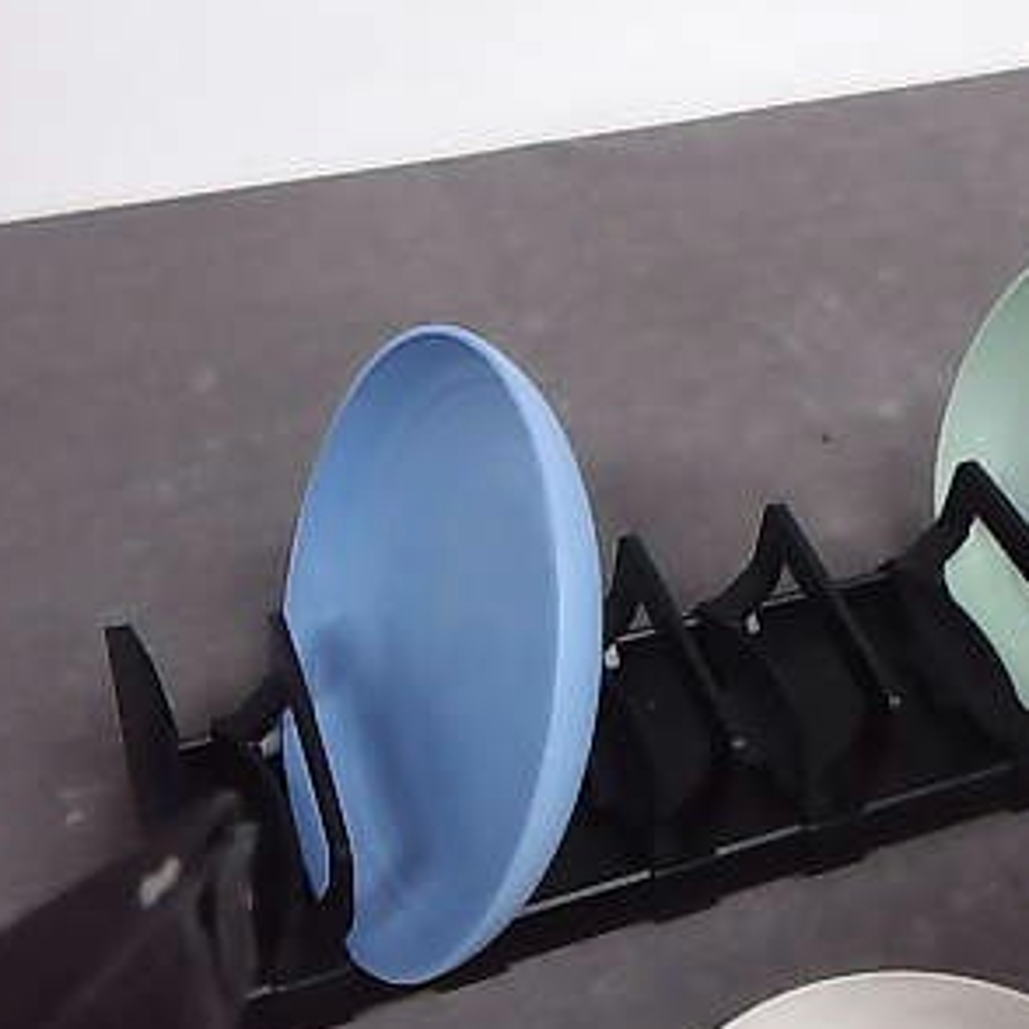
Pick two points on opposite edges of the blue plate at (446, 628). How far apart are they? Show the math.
True size ≈ 18.9 cm
Edges: (393, 341), (508, 918)
Apparent size = √((508 − 393)² + (918 − 341)²) = 588 px
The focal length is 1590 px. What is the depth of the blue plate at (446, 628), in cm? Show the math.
Depth = focal length × true size / apparent size = 1590 × 18.9 / 588 = 51.1 cm
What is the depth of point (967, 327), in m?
0.821
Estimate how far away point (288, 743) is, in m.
0.542
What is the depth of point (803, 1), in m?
0.932
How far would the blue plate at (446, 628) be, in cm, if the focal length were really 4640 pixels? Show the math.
Depth = focal length × true size / apparent size = 4640 × 18.9 / 588 = 149.1 cm
